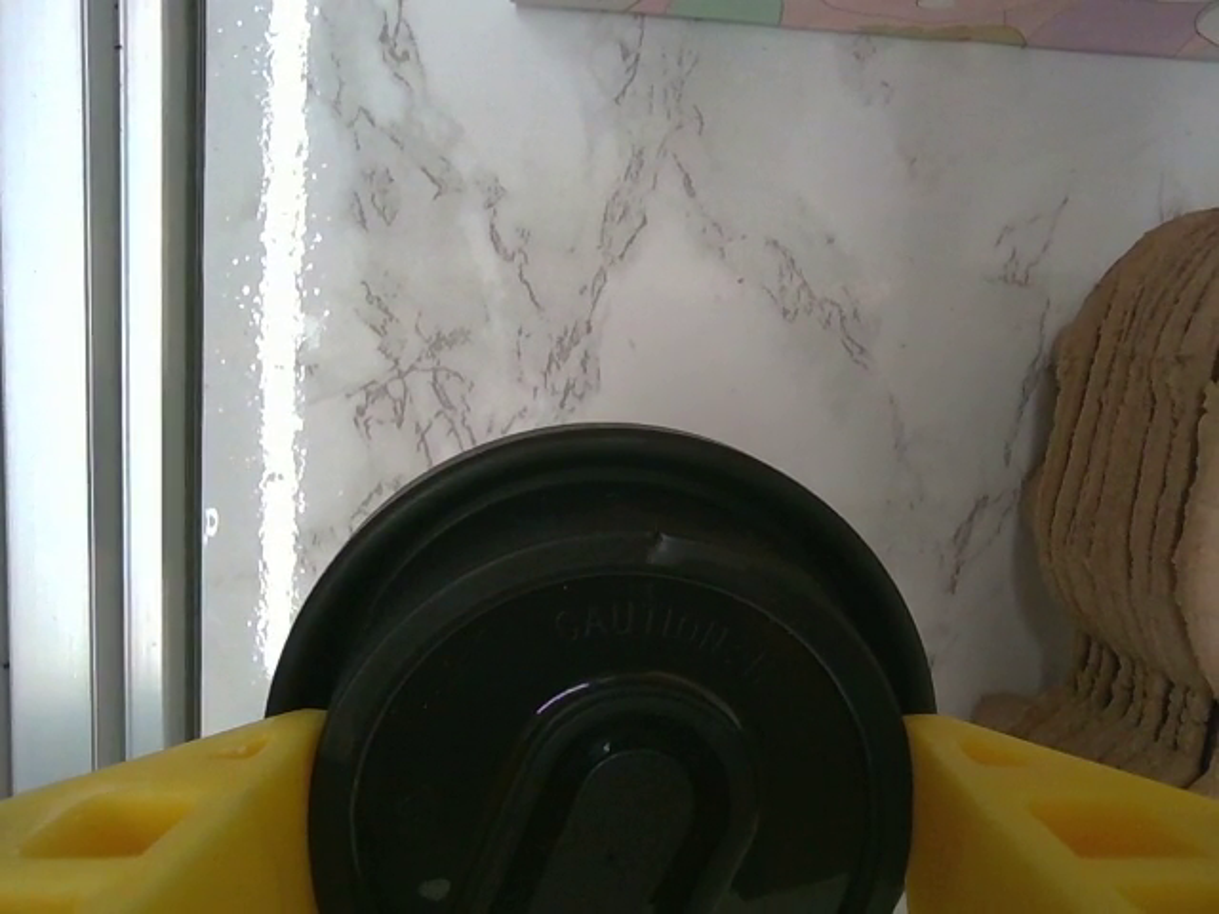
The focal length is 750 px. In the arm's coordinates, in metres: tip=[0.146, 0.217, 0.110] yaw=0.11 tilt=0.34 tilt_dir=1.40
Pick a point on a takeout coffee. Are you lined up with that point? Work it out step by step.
Takeout coffee: pixel (606, 631)
Going straight down, the gripper lands at: (612, 748)
Error right in the image: about -0.001 m
Error up in the image: about 0.018 m
Image right, in the arm's axes = (cos(yaw), sin(yaw)) = (cos(0.11), sin(0.11)) = (0.994, 0.110)
Image up, in the arm's axes = (-sin(yaw), cos(yaw)) = (-0.110, 0.994)
Move = error right * image right + error up * image up = -0.001 * (0.994, 0.110) + 0.018 * (-0.110, 0.994) = (-0.003, 0.018) m
Target = tip + move = (0.146, 0.217) + (-0.003, 0.018) = (0.143, 0.235) m
Distance to move = sqrt((-0.003)^2 + 0.018^2) = 0.018 m
Lined up (within 0.02 m)? 0.018 < 0.02, so yes
